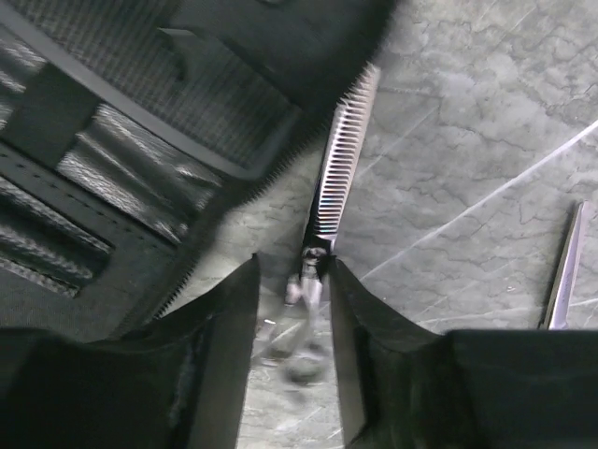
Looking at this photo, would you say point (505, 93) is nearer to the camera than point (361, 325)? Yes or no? no
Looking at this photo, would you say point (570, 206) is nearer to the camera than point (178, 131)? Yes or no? no
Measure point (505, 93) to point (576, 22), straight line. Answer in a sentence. Point (505, 93) and point (576, 22) are 1.0 inches apart.
